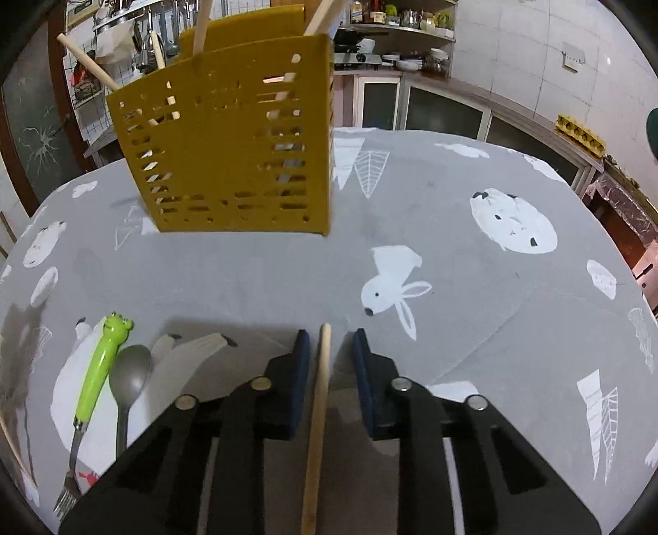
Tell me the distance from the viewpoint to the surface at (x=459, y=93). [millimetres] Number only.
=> 844
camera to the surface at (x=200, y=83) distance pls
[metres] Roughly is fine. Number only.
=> 0.10
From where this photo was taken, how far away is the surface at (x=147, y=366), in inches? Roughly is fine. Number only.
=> 4
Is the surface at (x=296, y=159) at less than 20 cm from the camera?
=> Yep.
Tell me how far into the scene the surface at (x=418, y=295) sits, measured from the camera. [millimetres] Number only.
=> 142
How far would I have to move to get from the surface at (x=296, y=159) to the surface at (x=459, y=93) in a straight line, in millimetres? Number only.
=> 1207
